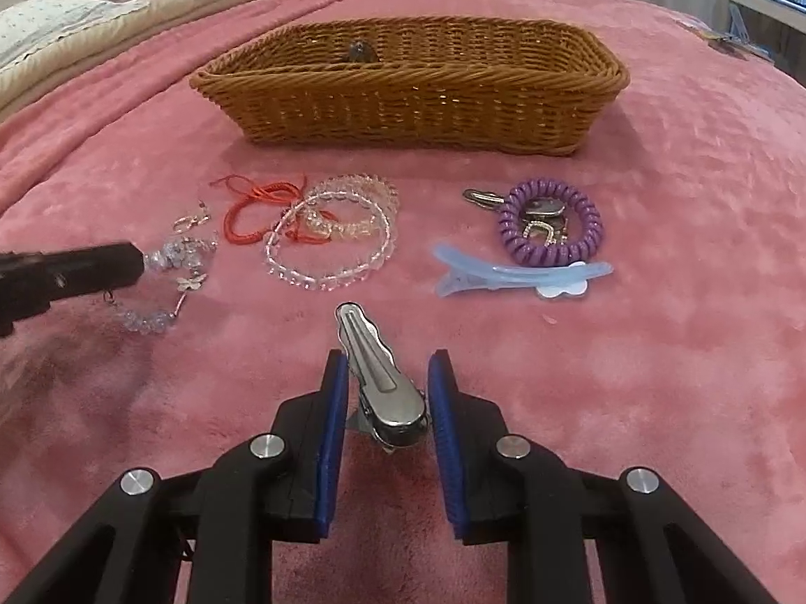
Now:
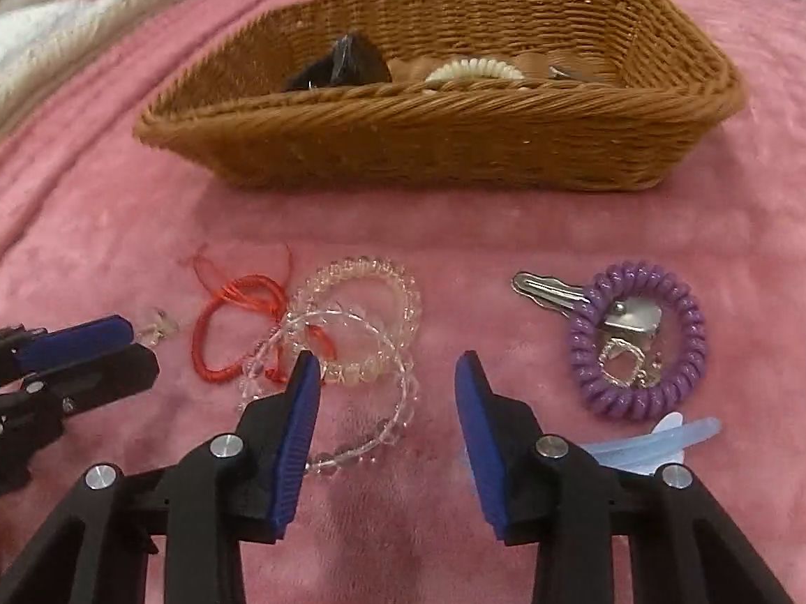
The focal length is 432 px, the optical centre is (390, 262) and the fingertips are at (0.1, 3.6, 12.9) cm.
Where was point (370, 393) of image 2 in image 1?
[362, 241]
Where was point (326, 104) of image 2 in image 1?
[351, 70]
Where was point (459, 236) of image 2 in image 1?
[427, 171]
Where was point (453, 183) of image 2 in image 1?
[424, 145]
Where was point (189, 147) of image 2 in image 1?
[232, 102]
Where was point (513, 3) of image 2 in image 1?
[481, 39]
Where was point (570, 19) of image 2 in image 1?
[523, 54]
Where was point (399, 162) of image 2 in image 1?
[388, 126]
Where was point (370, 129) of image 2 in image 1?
[374, 93]
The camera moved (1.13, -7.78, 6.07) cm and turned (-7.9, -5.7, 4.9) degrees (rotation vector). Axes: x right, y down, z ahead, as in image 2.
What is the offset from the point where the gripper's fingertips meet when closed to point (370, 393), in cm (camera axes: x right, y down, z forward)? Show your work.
Same point in image 1: (362, 241)
Lens distortion: small
Corrected for the turn = (362, 241) rotated by (7.9, 5.7, -4.9) degrees = (401, 181)
Parallax in y = 181 − 393 = -212 px
Pixels from centre = 181 − 262 = -81 px
Depth = (focal length × move down − pixels from centre × move ahead) / parallax = (432 × (-7.78) − (-81) × 6.07) / (-212) = (-3360.96 − (-491.67)) / (-212) = -2869.29 / (-212) = 13.5 cm
Right of the camera = (x − centre x) × depth / focal length = (370 − 390) × 13.5 / 432 = -0.6 cm
Down from the camera = (y − centre y) × depth / focal length = (393 − 262) × 13.5 / 432 = 4.1 cm
From the fingertips = (right, down, depth) − fingertips = (-0.6, 4.1, 13.5) − (0.1, 3.6, 12.9) = (-0.7, 0.5, 0.6) cm
If I closed now, would that point be between the fingertips? yes
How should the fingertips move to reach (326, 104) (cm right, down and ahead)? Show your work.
Same point in image 1: (351, 70)
Lens distortion: too large to triangulate
Depth by eye ≈ 14.5 cm
Right of the camera ≈ -2.2 cm
Down from the camera ≈ -5.6 cm
From the fingertips = (right, down, depth) − fingertips = (-2.2, -5.6, 14.5) − (0.1, 3.6, 12.9) = (-2.3, -9.2, 1.6) cm
If I closed now, would that point be between the fingertips? no
